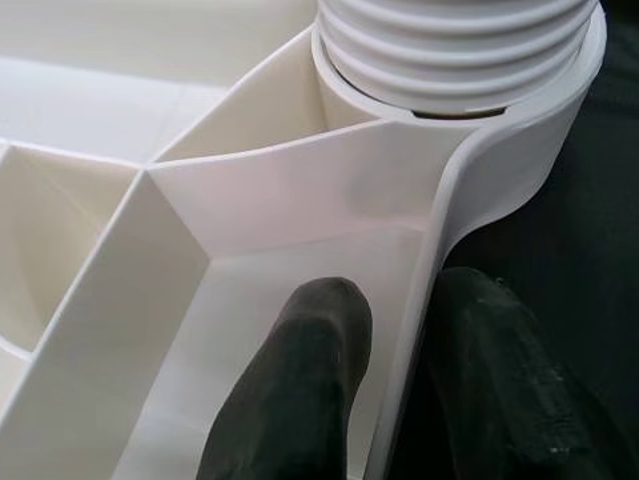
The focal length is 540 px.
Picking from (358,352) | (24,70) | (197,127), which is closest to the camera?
(358,352)

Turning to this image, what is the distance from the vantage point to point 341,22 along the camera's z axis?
9.7cm

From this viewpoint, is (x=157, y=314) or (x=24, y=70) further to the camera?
(x=24, y=70)

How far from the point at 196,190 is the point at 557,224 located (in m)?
0.088

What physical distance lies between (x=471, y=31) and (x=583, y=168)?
2.86 inches

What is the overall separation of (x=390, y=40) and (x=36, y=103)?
16.2 centimetres

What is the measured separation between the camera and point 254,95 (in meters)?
0.147

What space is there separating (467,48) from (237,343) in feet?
0.277

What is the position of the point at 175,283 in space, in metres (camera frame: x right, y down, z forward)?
(-0.037, 0.011, 0.140)

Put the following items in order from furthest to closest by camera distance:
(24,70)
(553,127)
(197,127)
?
(24,70) → (197,127) → (553,127)

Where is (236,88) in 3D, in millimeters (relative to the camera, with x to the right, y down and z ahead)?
(-23, -41, 150)

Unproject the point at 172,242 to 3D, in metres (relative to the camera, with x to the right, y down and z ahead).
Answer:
(-0.037, 0.001, 0.137)

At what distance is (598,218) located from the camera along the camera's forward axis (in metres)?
0.130

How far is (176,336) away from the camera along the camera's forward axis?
0.141 metres

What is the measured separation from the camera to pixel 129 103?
0.623 feet

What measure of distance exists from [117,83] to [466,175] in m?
0.144

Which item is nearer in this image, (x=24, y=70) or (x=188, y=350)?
(x=188, y=350)

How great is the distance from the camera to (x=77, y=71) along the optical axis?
0.672 ft

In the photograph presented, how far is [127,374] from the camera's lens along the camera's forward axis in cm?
12.7

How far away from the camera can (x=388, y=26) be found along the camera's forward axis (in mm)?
90

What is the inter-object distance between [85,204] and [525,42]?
0.113 metres

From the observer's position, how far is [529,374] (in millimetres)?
62
